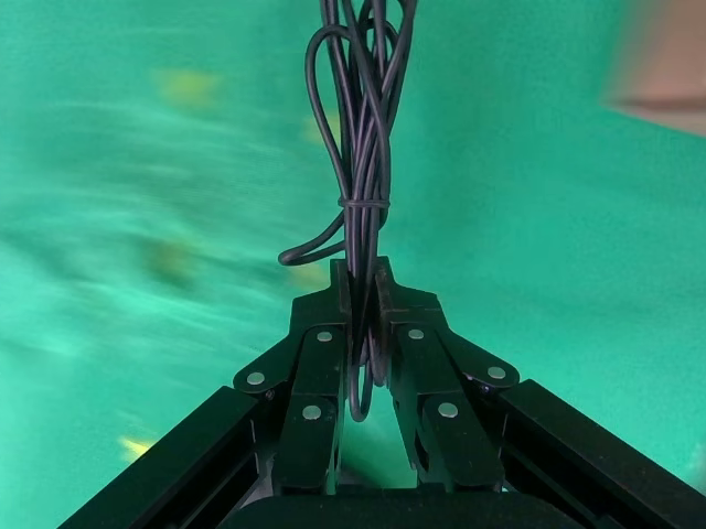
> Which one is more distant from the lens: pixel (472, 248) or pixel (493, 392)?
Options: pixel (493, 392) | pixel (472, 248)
pixel (472, 248)
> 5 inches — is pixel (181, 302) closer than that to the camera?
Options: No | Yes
No
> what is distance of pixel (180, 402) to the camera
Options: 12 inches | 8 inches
8 inches
